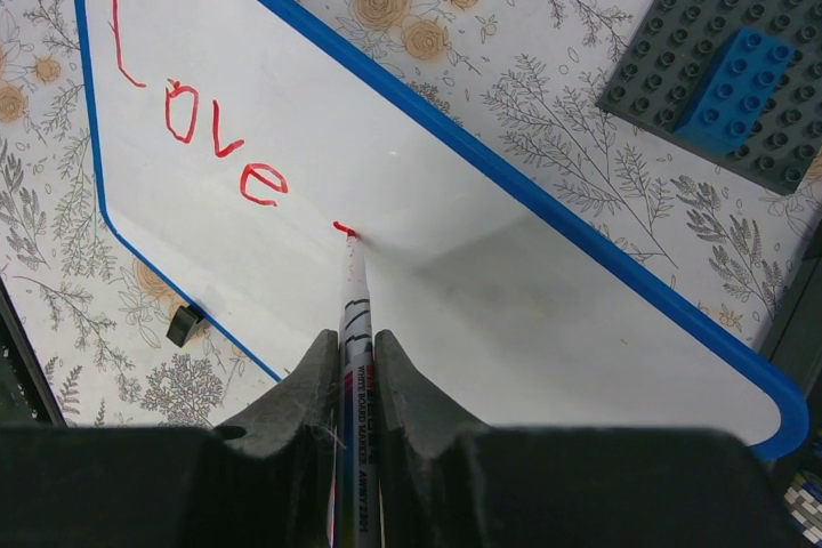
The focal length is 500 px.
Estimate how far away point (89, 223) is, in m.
0.354
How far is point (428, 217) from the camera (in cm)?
16.5
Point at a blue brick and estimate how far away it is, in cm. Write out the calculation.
Location: (723, 111)
Opposite edges: (705, 75), (762, 106)
Apparent size = sqrt((762 - 705)^2 + (106 - 75)^2) = 65 px
Actual size: about 3.5 cm
Depth = focal length * actual size / apparent size = 500 * 3.5 / 65 = 26.9 cm
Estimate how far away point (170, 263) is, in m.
0.304
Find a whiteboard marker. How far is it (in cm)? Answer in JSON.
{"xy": [356, 484], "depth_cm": 10.4}
